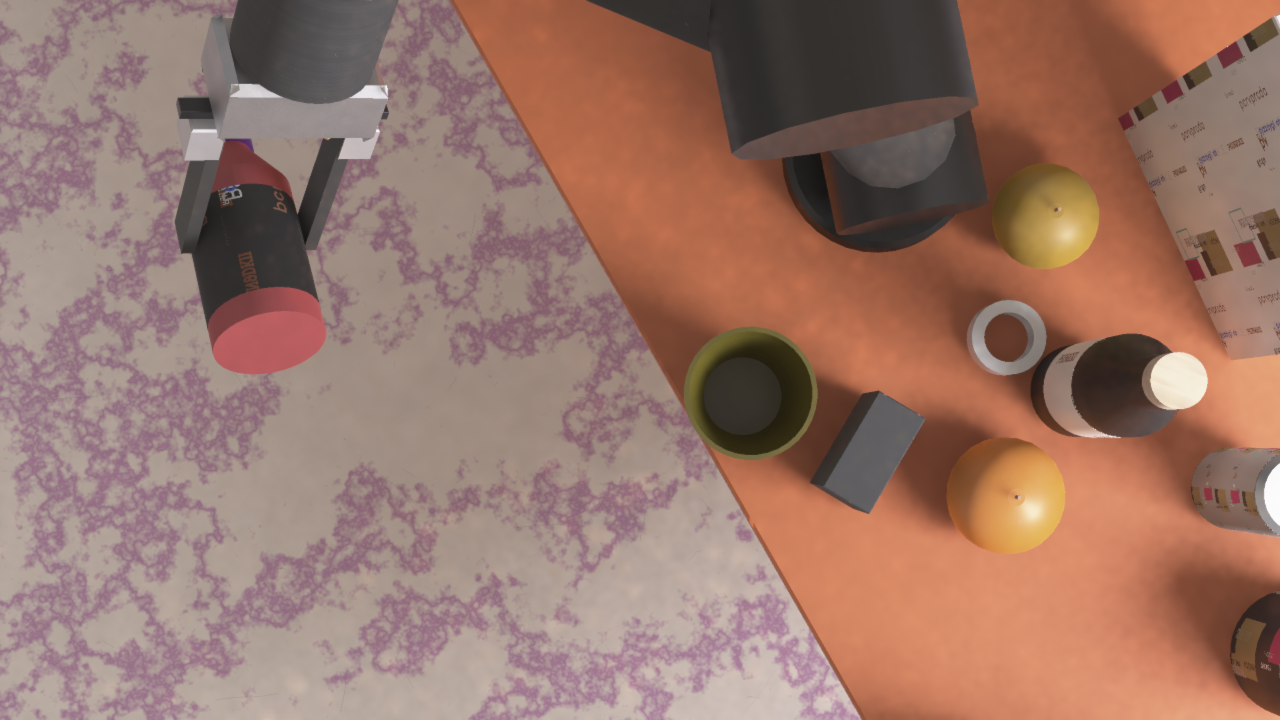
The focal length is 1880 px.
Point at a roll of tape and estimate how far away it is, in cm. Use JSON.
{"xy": [1032, 330], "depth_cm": 120.5}
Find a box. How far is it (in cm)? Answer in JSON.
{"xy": [867, 450], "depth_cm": 113.3}
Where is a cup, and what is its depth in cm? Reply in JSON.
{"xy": [750, 393], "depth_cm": 121.6}
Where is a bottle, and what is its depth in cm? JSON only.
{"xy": [255, 268], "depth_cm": 96.9}
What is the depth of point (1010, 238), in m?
1.179
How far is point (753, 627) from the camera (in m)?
2.116
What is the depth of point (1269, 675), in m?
1.134
